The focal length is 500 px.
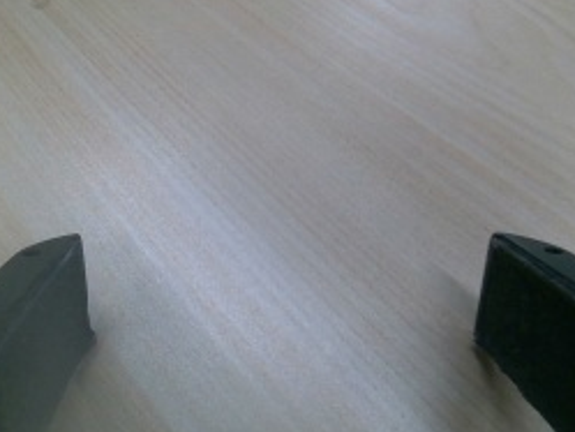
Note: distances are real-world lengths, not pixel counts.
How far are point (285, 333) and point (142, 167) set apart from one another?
0.053 metres

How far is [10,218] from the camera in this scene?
0.110m

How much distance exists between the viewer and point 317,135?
5.07 inches

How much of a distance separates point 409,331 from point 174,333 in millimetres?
48

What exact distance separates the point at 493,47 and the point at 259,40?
66mm

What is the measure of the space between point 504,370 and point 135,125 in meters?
0.099

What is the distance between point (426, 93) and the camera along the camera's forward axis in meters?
0.139

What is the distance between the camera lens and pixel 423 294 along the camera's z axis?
0.356 ft

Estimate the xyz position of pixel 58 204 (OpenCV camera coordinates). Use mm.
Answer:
(-54, -3, 113)

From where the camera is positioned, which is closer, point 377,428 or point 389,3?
point 377,428

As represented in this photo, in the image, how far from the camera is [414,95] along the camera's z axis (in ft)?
0.453

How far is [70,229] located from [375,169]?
0.240 feet

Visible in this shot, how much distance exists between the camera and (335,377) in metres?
0.098

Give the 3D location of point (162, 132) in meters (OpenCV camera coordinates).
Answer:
(-0.032, -0.021, 0.126)

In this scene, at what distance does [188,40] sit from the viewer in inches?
5.66

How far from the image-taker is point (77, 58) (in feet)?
0.452

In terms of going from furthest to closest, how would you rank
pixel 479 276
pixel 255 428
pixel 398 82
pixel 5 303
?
pixel 398 82, pixel 479 276, pixel 255 428, pixel 5 303

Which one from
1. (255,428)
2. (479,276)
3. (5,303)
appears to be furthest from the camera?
(479,276)

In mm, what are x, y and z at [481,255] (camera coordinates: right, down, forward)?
(42, 9, 114)

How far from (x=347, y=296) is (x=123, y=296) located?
4.7 cm

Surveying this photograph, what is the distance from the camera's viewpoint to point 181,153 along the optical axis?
0.123 m

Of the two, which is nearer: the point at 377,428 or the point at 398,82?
the point at 377,428

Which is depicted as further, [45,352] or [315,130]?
[315,130]
